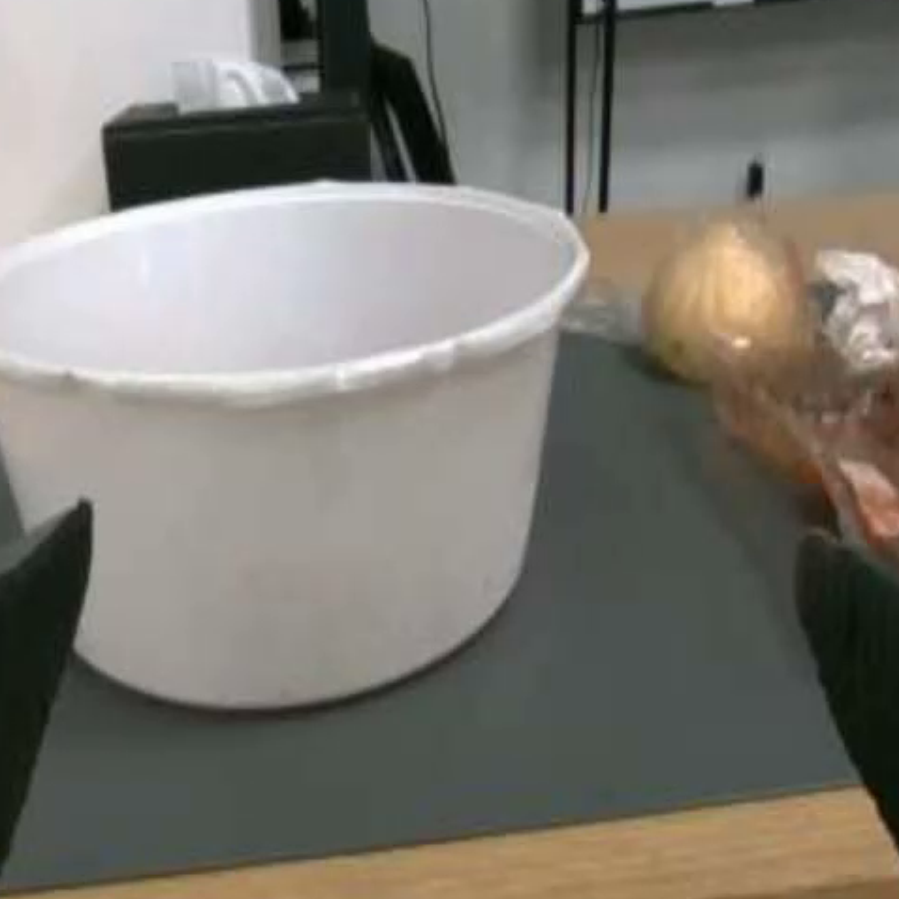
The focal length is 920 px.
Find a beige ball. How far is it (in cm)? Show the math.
Pixel: (725, 311)
Edges: (644, 306), (806, 296)
Size in the image = sqrt((806 - 644)**2 + (306 - 296)**2) = 162 px
Physical size ~ 8.2 cm
Distance from the camera = focal length * physical size / size in the image = 920 * 8.2 / 162 = 46.6 cm
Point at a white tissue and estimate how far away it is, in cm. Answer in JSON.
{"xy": [881, 320], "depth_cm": 48.2}
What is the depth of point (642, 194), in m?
2.968
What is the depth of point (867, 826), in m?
0.240
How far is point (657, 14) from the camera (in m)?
2.652
